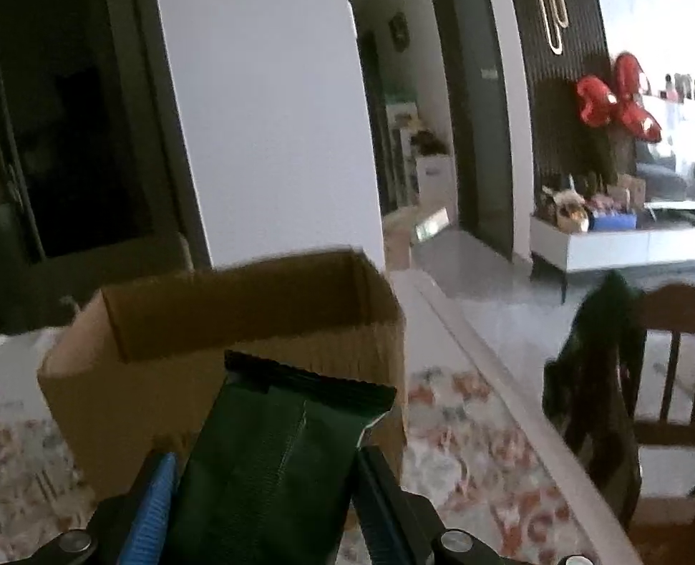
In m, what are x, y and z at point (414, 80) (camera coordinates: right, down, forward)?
(0.685, -1.873, 3.790)

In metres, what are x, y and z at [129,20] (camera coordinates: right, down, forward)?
(-0.704, -0.962, 1.224)

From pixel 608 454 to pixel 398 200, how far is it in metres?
3.492

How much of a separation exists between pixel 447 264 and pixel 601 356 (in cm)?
240.1

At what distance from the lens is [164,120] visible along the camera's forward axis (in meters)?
1.251

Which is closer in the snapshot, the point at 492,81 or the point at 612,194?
the point at 612,194

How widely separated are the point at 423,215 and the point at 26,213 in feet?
5.646

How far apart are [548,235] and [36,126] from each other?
239.8cm

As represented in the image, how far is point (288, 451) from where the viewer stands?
10.8cm

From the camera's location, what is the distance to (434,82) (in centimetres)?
344.8

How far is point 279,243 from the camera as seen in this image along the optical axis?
146.3 cm

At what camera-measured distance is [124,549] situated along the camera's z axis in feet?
0.204

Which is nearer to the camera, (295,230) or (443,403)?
(443,403)

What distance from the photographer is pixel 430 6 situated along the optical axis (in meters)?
3.033

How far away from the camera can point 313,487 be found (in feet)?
0.335

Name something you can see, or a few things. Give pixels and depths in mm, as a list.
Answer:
- dark green packet (258,511): 96 mm

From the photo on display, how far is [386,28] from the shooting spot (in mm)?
3970
